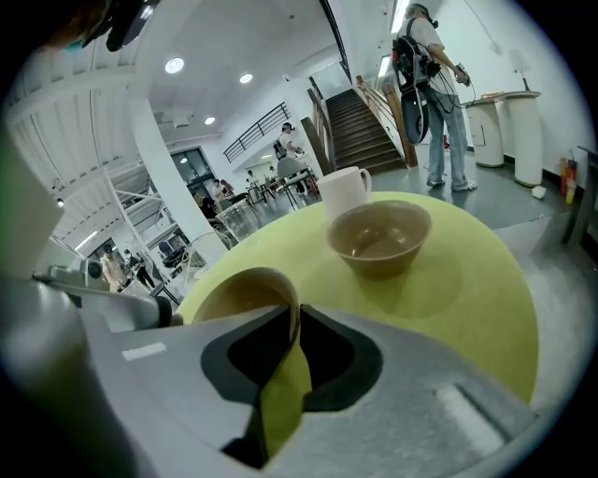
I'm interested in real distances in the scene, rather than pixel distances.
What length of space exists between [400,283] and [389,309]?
0.03 metres

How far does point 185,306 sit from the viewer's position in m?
0.26

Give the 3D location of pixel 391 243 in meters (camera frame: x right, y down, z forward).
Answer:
(0.123, 0.009, 0.163)

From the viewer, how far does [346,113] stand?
3103 mm

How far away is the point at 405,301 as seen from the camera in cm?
10.2

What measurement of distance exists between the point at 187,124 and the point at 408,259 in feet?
25.79

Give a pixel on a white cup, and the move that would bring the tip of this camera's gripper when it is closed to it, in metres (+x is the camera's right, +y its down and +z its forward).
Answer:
(345,194), offset (0.089, -0.122, 0.116)

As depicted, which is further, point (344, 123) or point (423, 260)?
point (344, 123)

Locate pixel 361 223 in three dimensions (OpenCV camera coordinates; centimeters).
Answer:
(9.1, -1.8, 18.7)

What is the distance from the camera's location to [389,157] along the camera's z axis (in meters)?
1.95

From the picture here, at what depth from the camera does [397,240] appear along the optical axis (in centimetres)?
15.8

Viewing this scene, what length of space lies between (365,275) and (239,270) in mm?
258

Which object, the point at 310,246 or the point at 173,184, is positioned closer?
the point at 310,246

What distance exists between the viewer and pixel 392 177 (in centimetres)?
163.0

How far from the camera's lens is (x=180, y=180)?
1224 mm

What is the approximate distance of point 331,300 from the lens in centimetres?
14.3

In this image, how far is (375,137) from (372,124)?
0.56 m

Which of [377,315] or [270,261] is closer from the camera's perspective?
[377,315]
